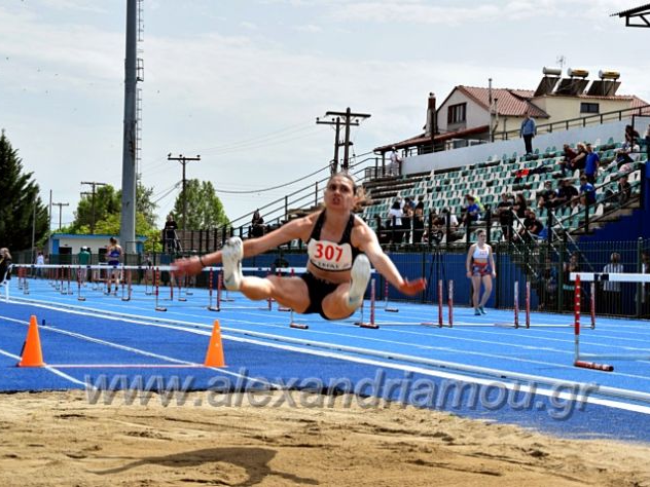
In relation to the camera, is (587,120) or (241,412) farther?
(587,120)

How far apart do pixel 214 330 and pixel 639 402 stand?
5279 mm

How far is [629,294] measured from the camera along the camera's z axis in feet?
85.1

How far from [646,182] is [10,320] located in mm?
15668

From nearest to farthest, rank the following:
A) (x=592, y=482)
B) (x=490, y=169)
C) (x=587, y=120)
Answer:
(x=592, y=482) < (x=490, y=169) < (x=587, y=120)

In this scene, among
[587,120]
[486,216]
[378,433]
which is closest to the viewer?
[378,433]

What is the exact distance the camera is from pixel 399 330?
69.4ft

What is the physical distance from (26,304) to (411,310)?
1021 cm

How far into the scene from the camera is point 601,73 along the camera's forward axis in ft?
202

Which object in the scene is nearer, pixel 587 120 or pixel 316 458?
pixel 316 458

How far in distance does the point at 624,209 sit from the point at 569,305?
10.2 ft

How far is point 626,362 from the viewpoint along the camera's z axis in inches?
604

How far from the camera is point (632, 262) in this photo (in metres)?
25.7

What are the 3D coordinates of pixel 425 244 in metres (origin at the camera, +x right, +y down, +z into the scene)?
(2.98, 0.02, 33.69)

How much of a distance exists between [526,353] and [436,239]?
1665 centimetres

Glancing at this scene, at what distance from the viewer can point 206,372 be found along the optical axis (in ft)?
43.9

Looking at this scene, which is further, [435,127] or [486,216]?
[435,127]

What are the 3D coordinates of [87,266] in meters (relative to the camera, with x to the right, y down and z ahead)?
(-7.84, 0.77, 37.61)

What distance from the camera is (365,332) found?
20634 mm

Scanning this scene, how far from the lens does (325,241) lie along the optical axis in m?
7.31

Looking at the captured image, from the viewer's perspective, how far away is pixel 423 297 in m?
33.4

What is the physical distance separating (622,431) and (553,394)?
2.26m

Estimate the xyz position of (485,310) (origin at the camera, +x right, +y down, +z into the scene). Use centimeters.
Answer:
(414, 173, 2913)
